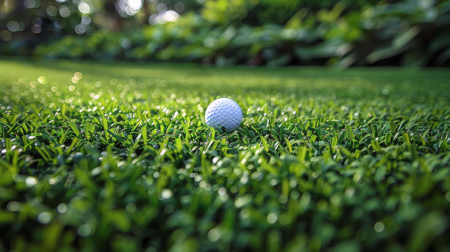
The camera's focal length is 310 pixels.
Width of the golf ball at 223,114 please. Use m. No need to be exact. Answer in a sentence.
=> The golf ball at 223,114 measures 0.04 m across.
What's the camera depth reading for the golf ball at 223,114? Use m. No need to be exact. Answer in a sentence.
=> The range from the camera to the golf ball at 223,114 is 0.36 m.
